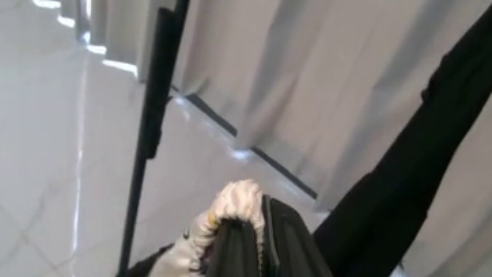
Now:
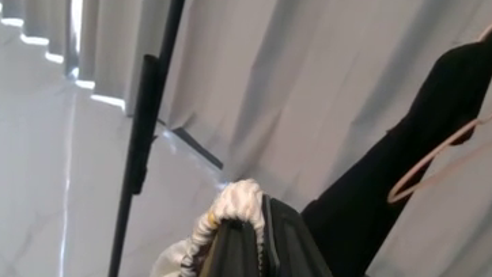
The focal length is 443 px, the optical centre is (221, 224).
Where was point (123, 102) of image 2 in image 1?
[135, 68]
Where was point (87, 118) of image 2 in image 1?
[99, 84]
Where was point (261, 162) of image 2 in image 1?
[277, 129]
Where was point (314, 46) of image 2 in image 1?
[335, 5]
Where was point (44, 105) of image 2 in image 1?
[54, 70]
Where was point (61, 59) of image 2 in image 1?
[73, 22]
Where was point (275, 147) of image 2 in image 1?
[291, 113]
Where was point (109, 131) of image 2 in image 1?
[121, 97]
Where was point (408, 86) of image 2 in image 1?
[434, 46]
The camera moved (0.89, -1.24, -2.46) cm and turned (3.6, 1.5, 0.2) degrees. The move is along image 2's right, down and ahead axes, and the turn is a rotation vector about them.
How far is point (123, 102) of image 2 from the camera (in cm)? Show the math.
Same point in image 1: (135, 68)
Lens distortion: small
Corrected for the turn = (135, 68) rotated by (-3.6, -1.5, -0.2) degrees = (124, 98)
Parallax in y = 98 - 102 = -4 px, too small to triangulate
Depth ≈ 193.9 cm
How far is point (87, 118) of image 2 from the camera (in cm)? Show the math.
Same point in image 1: (99, 84)
Lens distortion: small
Corrected for the turn = (99, 84) rotated by (-3.6, -1.5, -0.2) degrees = (88, 114)
Parallax in y = 114 - 118 = -4 px, too small to triangulate
Depth ≈ 181.0 cm
